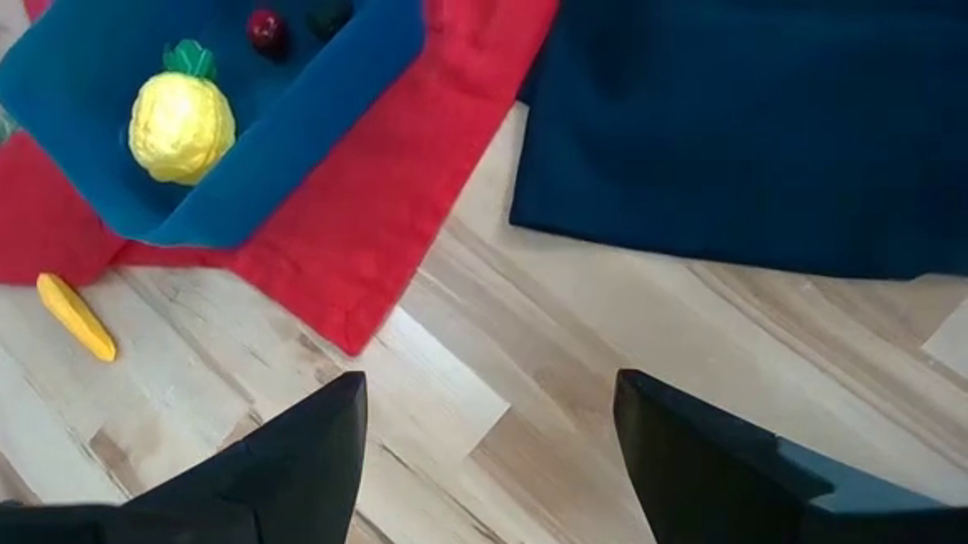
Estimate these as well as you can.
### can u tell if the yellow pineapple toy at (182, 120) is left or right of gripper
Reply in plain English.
To center on the yellow pineapple toy at (182, 120), the arm must translate left.

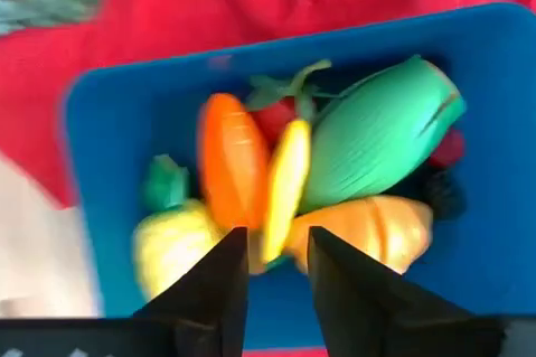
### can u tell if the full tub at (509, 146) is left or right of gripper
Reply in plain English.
To center on the full tub at (509, 146), the arm must translate right.

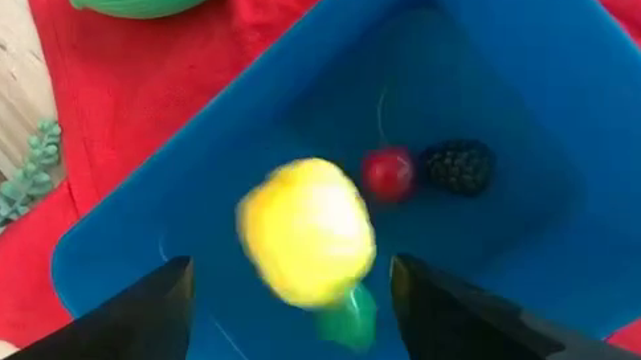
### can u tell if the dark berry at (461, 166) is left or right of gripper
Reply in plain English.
To center on the dark berry at (461, 166), the arm must translate right.

